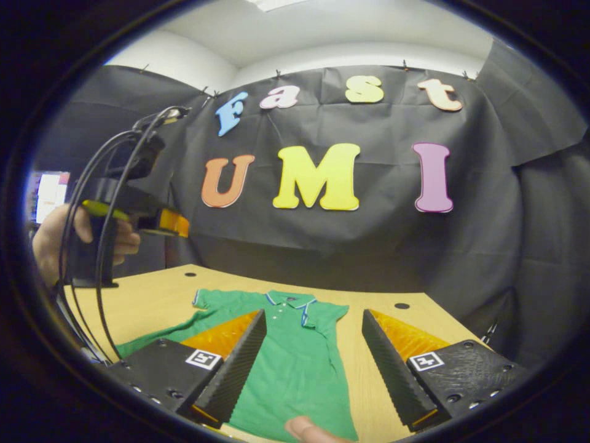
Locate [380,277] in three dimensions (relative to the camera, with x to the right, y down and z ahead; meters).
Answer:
(0.330, 0.247, 0.685)

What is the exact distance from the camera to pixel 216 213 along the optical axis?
0.90 meters

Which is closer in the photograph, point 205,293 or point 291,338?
point 291,338

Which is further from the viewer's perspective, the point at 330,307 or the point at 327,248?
the point at 327,248

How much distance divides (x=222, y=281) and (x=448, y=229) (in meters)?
0.93

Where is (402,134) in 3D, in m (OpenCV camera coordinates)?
(0.441, -0.428, 0.669)

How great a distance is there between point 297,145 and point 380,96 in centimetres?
52.3

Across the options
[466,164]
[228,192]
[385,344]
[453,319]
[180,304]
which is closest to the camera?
[385,344]

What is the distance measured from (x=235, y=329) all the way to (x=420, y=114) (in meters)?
1.03

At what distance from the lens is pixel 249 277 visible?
84.2 cm

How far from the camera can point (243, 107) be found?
1.00 m

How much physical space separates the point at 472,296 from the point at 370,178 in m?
0.71

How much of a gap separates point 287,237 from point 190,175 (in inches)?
28.48

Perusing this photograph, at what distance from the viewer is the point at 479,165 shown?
0.51 metres

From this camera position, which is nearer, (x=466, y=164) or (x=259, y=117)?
(x=466, y=164)

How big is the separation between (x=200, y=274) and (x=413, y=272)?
908 mm

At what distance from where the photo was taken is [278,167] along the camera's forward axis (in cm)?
84.2

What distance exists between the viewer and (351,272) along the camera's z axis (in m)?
0.72

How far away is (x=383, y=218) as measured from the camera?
659 millimetres

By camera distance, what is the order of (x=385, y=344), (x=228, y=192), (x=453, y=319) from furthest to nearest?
(x=228, y=192) → (x=453, y=319) → (x=385, y=344)

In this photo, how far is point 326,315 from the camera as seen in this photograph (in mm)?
490

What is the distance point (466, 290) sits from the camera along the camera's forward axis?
20.12 inches

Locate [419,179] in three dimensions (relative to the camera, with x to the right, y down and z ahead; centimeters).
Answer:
(45.9, -18.5, 61.4)
